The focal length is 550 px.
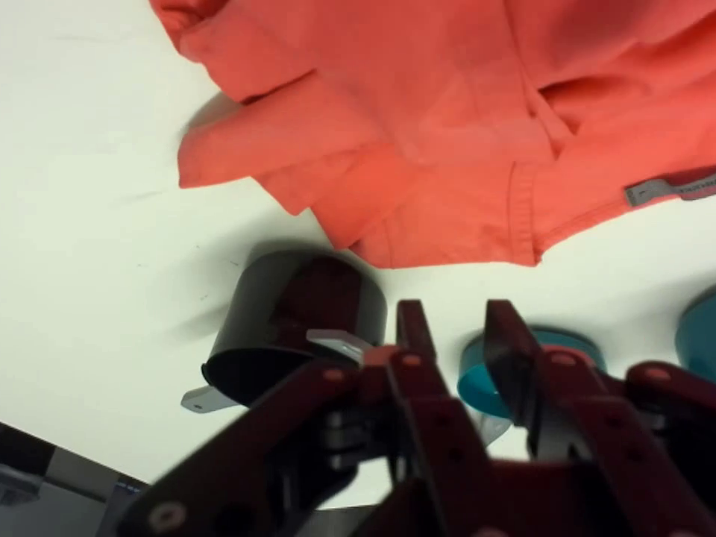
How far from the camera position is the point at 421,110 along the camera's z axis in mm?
257

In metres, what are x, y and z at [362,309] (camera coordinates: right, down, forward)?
(0.003, 0.027, 0.362)

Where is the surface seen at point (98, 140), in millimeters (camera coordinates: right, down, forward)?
(-156, -77, 325)

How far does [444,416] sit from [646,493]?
0.108ft

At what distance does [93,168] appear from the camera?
0.343 meters

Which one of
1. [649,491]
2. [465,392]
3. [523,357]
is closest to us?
[649,491]

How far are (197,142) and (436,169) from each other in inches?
5.28

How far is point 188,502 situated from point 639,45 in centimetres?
25.9

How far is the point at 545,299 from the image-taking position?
402mm

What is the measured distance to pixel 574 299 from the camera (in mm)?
398

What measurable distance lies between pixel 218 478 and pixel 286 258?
0.949 ft

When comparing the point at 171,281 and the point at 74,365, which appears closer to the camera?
the point at 171,281

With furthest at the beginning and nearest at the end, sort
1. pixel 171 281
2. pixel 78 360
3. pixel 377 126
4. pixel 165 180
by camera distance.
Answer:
pixel 78 360
pixel 171 281
pixel 165 180
pixel 377 126

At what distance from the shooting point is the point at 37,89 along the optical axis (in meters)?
0.300

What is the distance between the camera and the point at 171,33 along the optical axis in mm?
257

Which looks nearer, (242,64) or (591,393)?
(591,393)

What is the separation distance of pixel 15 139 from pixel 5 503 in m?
2.644

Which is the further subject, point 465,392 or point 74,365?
point 74,365

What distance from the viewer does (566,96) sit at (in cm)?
26.7

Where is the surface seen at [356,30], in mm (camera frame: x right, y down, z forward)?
(-1, -99, 229)

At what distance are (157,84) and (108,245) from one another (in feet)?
0.526

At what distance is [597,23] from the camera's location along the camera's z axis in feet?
0.745

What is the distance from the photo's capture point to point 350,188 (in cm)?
32.1
